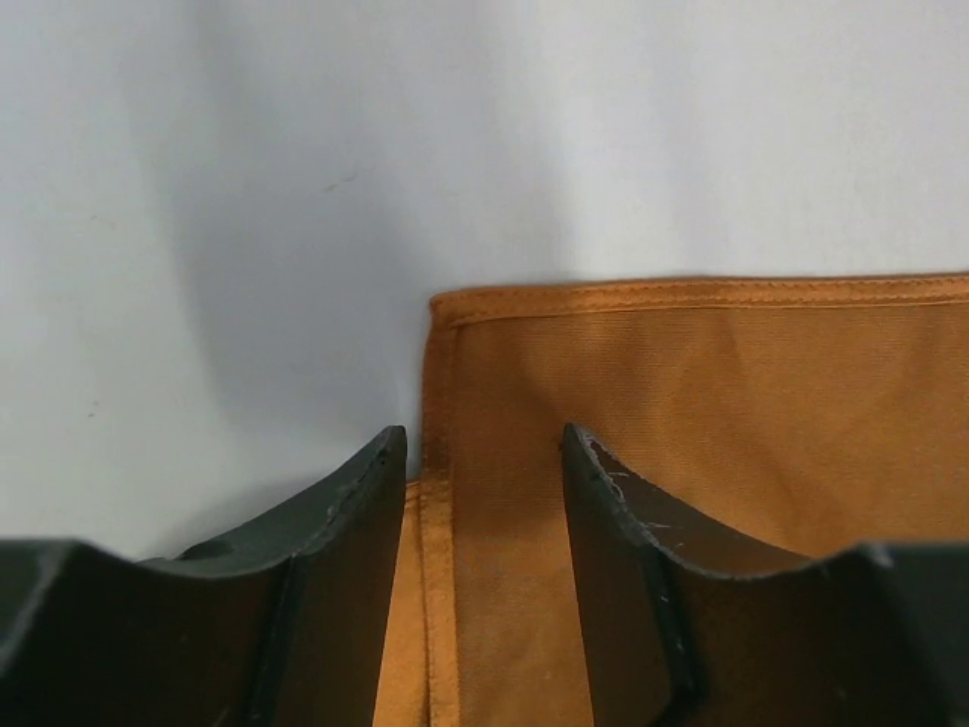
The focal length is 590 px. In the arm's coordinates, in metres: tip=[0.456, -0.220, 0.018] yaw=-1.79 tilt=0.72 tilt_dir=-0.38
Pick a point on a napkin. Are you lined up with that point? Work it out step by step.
Napkin: pixel (697, 426)
Spot straight below the gripper: (479, 432)
Gap right in the picture ≈ 0.061 m
Gap up in the picture ≈ -0.002 m
Picture right, in the arm's axes = (cos(yaw), sin(yaw)) = (cos(-1.79), sin(-1.79)) = (-0.217, -0.976)
Picture up, in the arm's axes = (-sin(yaw), cos(yaw)) = (0.976, -0.217)
Move = gap right × picture right + gap up × picture up = 0.061 × (-0.217, -0.976) + (-0.002) × (0.976, -0.217) = (-0.015, -0.059) m
Target = tip + move = (0.456, -0.220) + (-0.015, -0.059) = (0.441, -0.279) m
Length of the move = √((-0.015)² + (-0.059)²) = 0.061 m
Lined up (within 0.02 m)? 0.061 ≥ 0.02, so no
